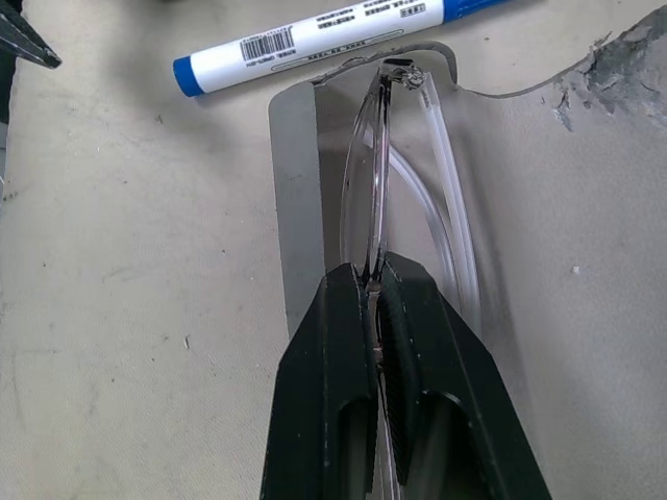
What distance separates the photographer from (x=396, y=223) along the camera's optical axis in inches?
4.33

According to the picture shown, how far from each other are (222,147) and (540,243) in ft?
0.344

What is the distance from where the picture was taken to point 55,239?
0.493 ft

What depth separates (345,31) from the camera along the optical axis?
13.4 cm

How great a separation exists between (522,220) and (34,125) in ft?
0.596

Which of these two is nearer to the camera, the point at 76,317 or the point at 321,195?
the point at 321,195

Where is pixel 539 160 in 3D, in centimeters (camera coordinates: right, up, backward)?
(5.7, 2.3, -10.8)

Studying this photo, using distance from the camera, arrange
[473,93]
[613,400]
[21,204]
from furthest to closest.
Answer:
1. [21,204]
2. [473,93]
3. [613,400]

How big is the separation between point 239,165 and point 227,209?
0.016m

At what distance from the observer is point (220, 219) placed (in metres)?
0.138

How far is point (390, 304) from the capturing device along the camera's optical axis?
0.257ft

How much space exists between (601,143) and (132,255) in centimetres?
14.6

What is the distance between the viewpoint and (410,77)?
0.107 metres

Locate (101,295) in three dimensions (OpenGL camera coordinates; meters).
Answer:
(-0.077, -0.016, -0.142)

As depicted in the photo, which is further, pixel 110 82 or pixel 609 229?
pixel 110 82

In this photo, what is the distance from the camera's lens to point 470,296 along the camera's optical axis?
9.8 centimetres

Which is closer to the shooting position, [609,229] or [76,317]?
[609,229]

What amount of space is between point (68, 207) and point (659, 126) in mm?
187

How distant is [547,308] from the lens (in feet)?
0.327

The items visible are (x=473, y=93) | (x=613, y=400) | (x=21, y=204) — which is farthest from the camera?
(x=21, y=204)

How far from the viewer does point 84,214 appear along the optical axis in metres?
0.151

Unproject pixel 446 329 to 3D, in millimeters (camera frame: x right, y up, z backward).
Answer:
(20, -14, -68)
